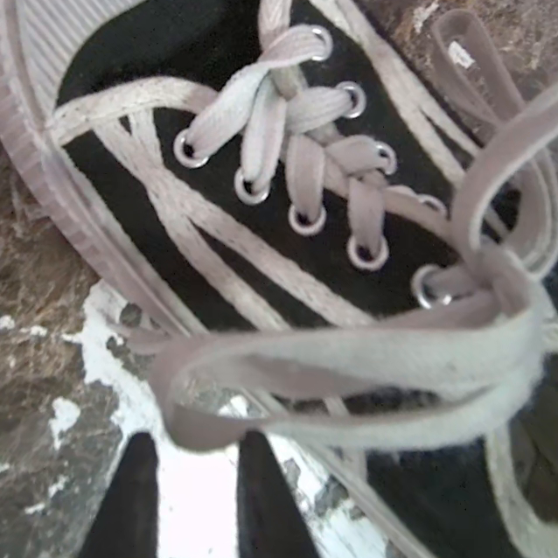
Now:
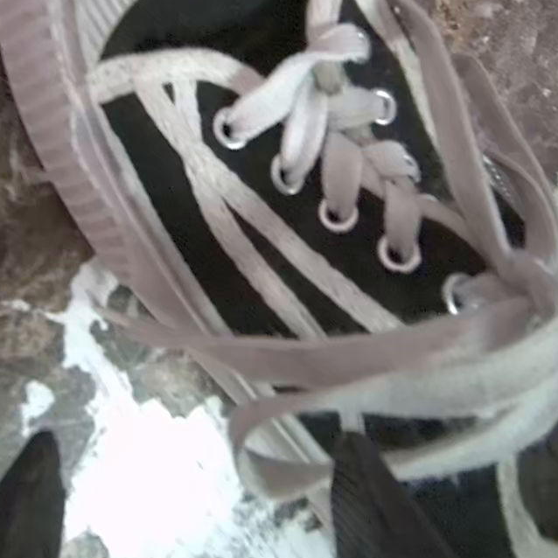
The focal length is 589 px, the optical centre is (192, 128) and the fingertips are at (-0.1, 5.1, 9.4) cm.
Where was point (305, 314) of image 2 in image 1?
[279, 320]
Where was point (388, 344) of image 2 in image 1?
[336, 349]
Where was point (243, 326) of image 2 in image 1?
[225, 335]
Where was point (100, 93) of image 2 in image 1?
[60, 136]
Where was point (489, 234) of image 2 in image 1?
[464, 222]
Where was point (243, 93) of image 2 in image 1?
[199, 112]
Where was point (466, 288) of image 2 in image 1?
[436, 280]
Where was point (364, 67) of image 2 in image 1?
[326, 64]
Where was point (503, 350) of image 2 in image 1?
[466, 344]
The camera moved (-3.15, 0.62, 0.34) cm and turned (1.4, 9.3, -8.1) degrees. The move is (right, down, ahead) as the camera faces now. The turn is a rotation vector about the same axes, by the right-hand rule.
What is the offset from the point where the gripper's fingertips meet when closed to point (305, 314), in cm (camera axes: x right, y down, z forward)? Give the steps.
Same point in image 1: (279, 320)
Lens distortion: small
Without the rotation = (279, 320) rotated by (-1.4, -9.3, 8.1) degrees = (155, 338)
Disparity in x = 155 - 305 = -150 px
Pixels from centre = 155 - 192 = -37 px
Depth = (focal length * move right - pixels from centre * move ahead) / disparity = (589 * (-3.15) - (-37) * 0.34) / (-150) = (-1855.35 - (-12.58)) / (-150) = -1842.77 / (-150) = 12.3 cm
Right of the camera ≈ 2.4 cm
Down from the camera ≈ 3.6 cm
Offset = (right, down, depth) - fingertips = (2.4, 3.6, 12.3) - (-0.1, 5.1, 9.4) = (2.5, -1.5, 2.9) cm
Would the fingertips close on that exact spot? no
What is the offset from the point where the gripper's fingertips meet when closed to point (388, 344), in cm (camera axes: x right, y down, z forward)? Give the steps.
Same point in image 1: (336, 349)
Lens distortion: small
Without the rotation = (336, 349) rotated by (-1.4, -9.3, 8.1) degrees = (206, 372)
Disparity in x = 206 - 388 = -182 px
Pixels from centre = 206 - 192 = 14 px
Depth = (focal length * move right - pixels from centre * move ahead) / disparity = (589 * (-3.15) - 14 * 0.34) / (-182) = (-1855.35 - 4.76) / (-182) = -1860.11 / (-182) = 10.2 cm
Right of the camera ≈ 3.4 cm
Down from the camera ≈ 3.5 cm
Offset = (right, down, depth) - fingertips = (3.4, 3.5, 10.2) - (-0.1, 5.1, 9.4) = (3.5, -1.6, 0.8) cm
Would the fingertips close on that exact spot? maybe
